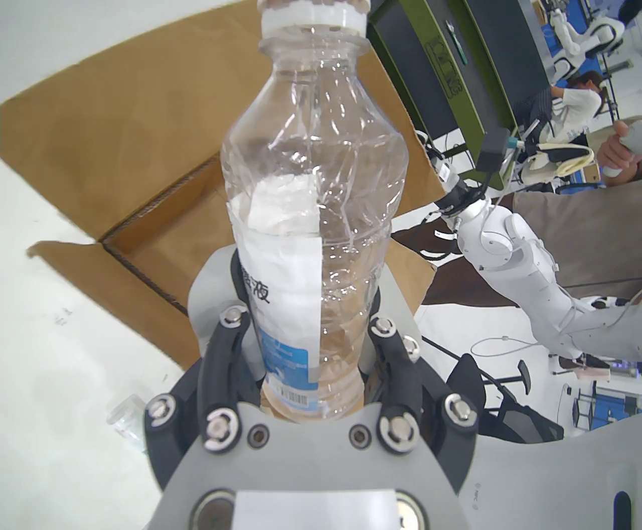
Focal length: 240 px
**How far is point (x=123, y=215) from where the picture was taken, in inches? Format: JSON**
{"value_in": 9.1}

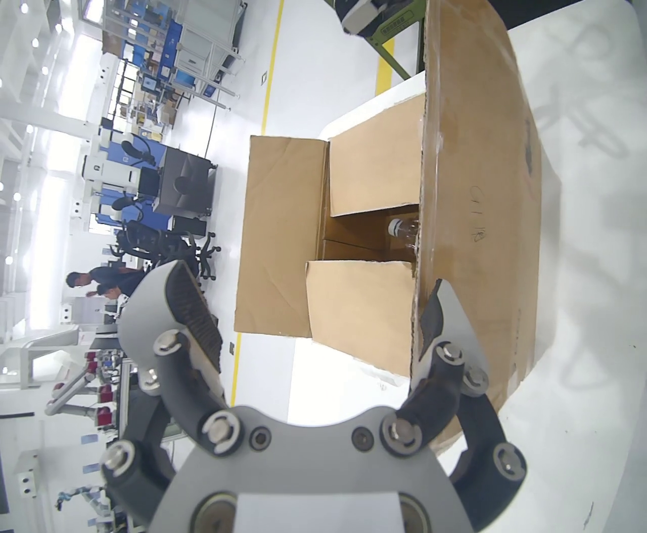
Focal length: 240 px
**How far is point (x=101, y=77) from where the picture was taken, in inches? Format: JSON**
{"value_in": 178.9}

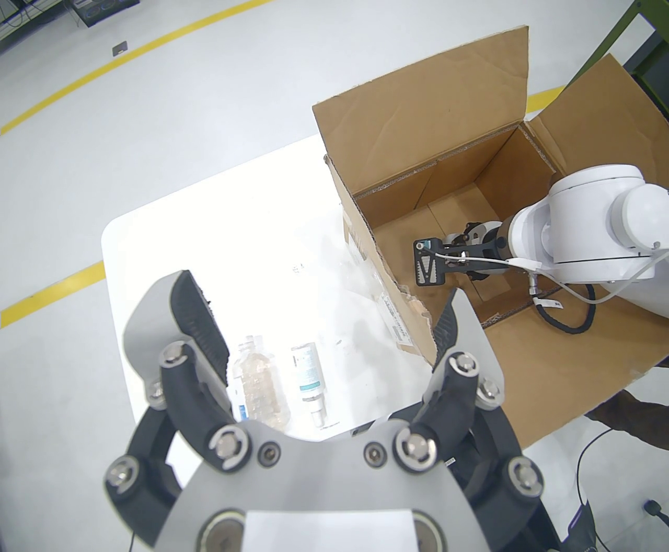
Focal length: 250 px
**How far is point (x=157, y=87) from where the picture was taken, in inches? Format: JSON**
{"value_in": 50.3}

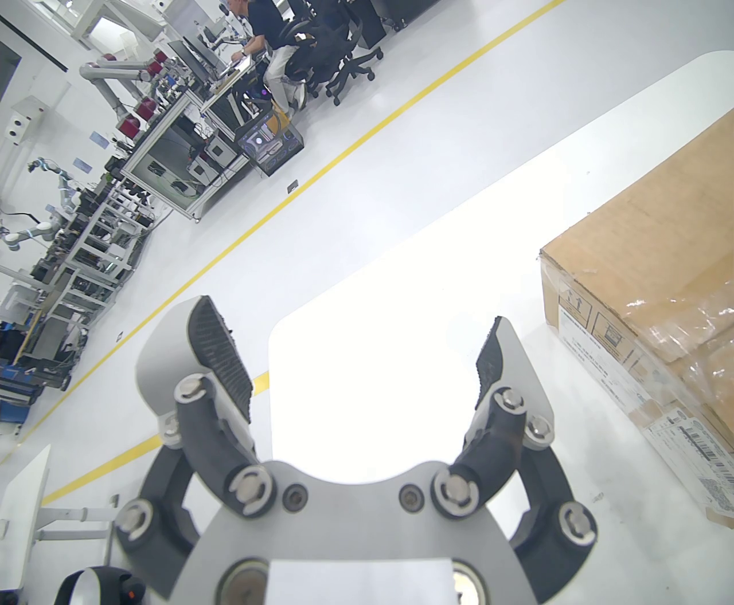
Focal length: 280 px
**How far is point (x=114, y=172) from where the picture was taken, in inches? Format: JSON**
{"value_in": 150.9}

